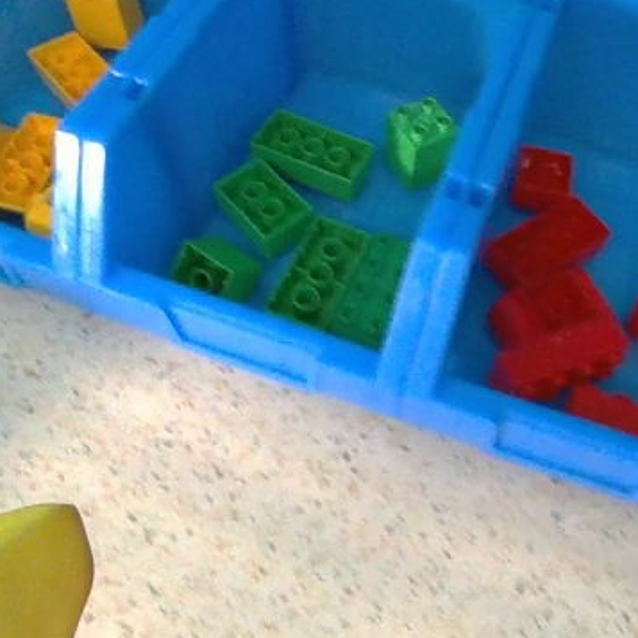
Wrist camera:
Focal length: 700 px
Prompt: What's the z-distance of the blue tray at pixel 619,461 from the camera? [cm] Digits only.
Response: 29.0

Prompt: Give me the width of the lego at pixel 306,211, please. [cm] Digits only.
Response: 3.8

Prompt: Measure the straight-line distance from the yellow-orange bricks at pixel 8,159 to the red bricks at pixel 565,242. [cm] Digits only.
Response: 30.7

Prompt: Determine the length of the lego at pixel 306,211. [cm] Digits only.
Response: 5.4

Prompt: how far the green bricks at pixel 261,202 from the blue tray at pixel 619,461
[cm] Digits only.
Response: 22.4

